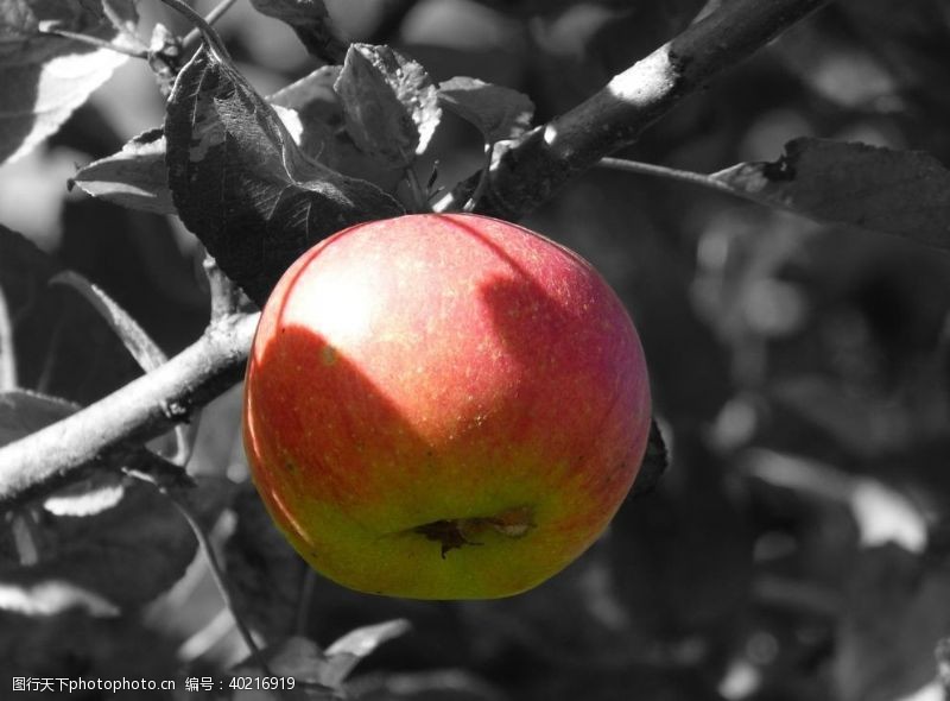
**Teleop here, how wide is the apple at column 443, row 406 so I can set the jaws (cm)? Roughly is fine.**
7

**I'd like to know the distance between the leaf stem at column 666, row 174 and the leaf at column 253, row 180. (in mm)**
86

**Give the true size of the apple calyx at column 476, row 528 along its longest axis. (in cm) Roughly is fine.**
2

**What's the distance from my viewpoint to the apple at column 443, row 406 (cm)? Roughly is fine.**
32

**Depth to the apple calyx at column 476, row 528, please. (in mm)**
350

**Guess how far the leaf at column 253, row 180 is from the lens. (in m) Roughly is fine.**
0.36

